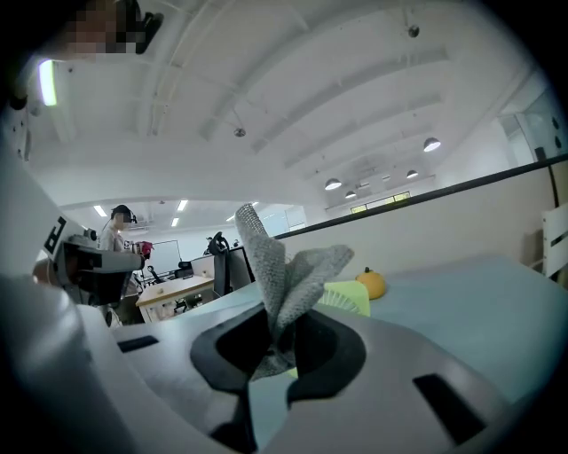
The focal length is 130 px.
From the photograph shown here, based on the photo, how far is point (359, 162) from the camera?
4.686m

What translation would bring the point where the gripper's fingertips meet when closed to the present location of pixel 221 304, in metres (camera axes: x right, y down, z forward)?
(-0.295, 0.304, 0.451)

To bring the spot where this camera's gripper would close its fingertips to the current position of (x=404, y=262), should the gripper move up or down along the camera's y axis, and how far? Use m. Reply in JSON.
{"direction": "down", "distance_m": 0.065}

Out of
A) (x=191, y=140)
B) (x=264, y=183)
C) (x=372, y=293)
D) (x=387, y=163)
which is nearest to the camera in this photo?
(x=372, y=293)

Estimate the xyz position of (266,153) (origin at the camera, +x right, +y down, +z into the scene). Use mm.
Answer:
(-531, -2281, 3646)

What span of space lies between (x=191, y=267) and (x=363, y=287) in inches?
103.86

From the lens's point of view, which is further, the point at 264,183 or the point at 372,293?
the point at 264,183

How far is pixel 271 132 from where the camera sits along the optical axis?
9.358ft

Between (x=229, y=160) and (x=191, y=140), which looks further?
(x=229, y=160)

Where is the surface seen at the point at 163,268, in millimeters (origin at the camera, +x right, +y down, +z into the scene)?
(-3214, 1015, 2765)

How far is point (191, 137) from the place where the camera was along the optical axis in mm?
2099

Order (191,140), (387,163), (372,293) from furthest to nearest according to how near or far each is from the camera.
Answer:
1. (387,163)
2. (191,140)
3. (372,293)

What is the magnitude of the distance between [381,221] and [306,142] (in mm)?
4056

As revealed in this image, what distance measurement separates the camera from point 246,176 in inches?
132.02

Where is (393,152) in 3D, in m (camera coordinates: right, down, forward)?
(4.284, -3.076, 3.929)

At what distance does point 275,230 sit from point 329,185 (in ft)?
10.552

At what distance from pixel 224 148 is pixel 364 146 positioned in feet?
14.429

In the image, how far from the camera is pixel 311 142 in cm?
356.5

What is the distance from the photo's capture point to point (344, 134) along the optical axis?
3160 millimetres

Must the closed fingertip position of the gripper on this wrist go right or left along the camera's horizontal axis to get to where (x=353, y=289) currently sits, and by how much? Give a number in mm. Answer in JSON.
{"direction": "right", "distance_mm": 102}

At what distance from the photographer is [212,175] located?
261.2 centimetres

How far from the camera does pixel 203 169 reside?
8.035 ft

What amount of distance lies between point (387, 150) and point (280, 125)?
13.698 ft

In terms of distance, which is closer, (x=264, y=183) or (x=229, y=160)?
(x=229, y=160)

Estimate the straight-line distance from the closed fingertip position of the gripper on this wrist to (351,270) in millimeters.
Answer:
502

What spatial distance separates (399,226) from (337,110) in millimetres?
3673

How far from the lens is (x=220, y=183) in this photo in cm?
275.1
